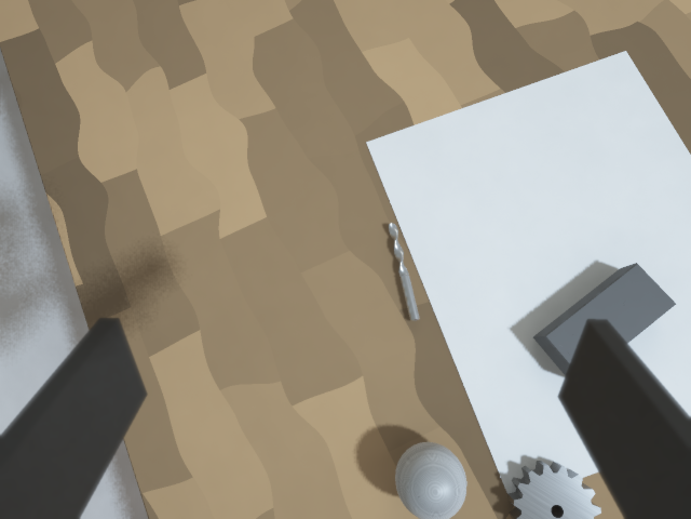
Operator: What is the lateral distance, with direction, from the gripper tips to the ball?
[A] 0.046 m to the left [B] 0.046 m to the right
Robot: B
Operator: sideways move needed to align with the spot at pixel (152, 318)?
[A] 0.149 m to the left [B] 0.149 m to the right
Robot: A
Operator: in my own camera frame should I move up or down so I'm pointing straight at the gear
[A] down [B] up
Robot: A
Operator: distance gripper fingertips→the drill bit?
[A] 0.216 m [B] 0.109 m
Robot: A
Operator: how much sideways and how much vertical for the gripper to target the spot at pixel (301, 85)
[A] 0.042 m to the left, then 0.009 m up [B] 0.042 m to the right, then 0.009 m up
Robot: A
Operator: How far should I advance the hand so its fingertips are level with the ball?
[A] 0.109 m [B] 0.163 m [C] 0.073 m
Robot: C
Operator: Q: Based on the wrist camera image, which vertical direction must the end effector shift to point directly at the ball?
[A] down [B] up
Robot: A
